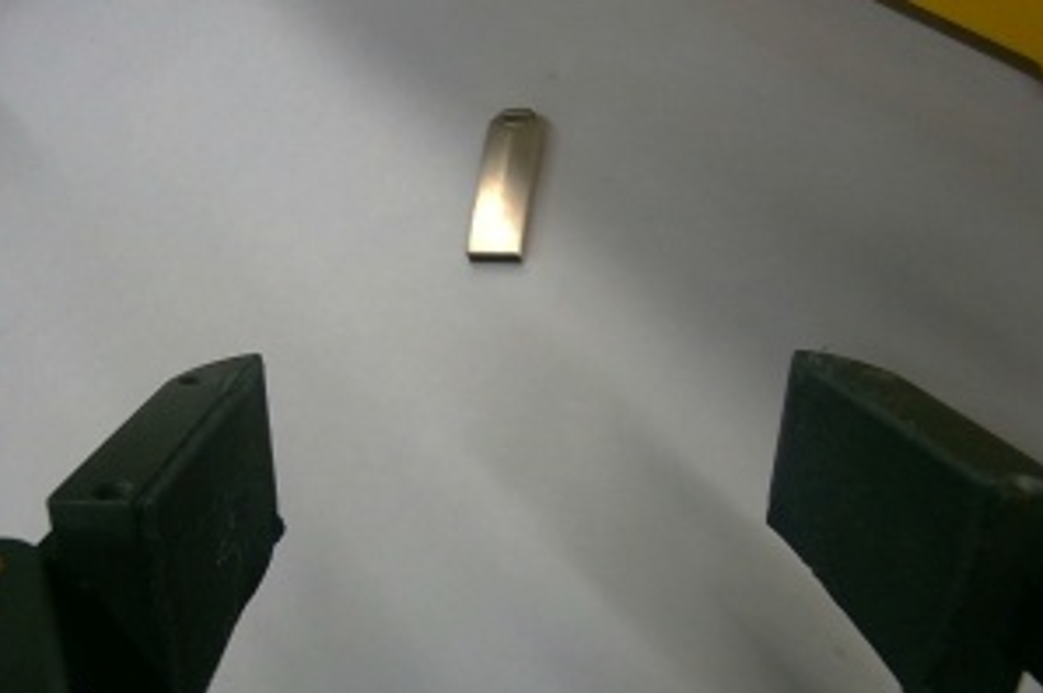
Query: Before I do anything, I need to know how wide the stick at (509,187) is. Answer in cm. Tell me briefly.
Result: Somewhere near 1.4 cm.
